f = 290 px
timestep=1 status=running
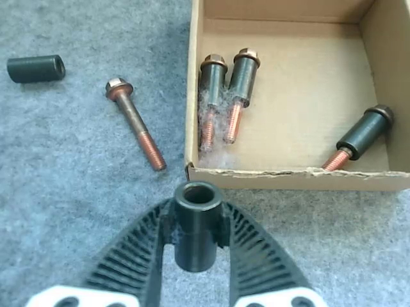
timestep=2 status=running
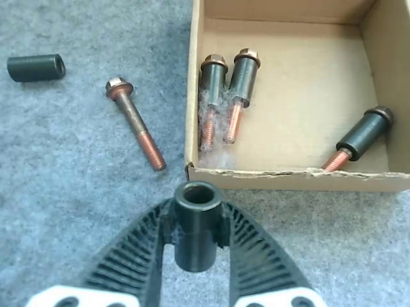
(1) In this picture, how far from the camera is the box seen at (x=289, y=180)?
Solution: 16.5 centimeters
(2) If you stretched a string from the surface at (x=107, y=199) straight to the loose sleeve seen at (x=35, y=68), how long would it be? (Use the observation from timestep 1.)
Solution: 11.1 centimeters
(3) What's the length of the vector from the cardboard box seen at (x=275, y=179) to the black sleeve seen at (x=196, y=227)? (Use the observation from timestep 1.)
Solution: 7.0 centimeters
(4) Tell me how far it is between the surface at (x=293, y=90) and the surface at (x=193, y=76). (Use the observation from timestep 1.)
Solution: 9.6 centimeters
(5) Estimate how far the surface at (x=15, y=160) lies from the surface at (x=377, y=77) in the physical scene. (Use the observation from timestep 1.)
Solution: 27.7 centimeters
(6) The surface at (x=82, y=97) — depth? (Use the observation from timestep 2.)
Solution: 21.9 centimeters
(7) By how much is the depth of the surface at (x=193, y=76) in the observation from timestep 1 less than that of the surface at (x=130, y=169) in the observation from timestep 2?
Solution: 3.2 centimeters
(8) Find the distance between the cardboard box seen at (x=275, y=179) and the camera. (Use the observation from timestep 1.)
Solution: 16.6 centimeters
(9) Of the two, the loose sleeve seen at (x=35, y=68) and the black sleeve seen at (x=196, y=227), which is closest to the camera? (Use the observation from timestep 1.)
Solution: the black sleeve
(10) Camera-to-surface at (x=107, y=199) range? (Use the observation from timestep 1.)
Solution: 19.3 centimeters
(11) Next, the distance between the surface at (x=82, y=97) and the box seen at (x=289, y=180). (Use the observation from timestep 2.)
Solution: 16.2 centimeters
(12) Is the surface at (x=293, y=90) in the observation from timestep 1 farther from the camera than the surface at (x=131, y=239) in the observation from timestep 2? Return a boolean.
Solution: true
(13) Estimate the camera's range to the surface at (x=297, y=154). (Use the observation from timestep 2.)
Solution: 21.1 centimeters
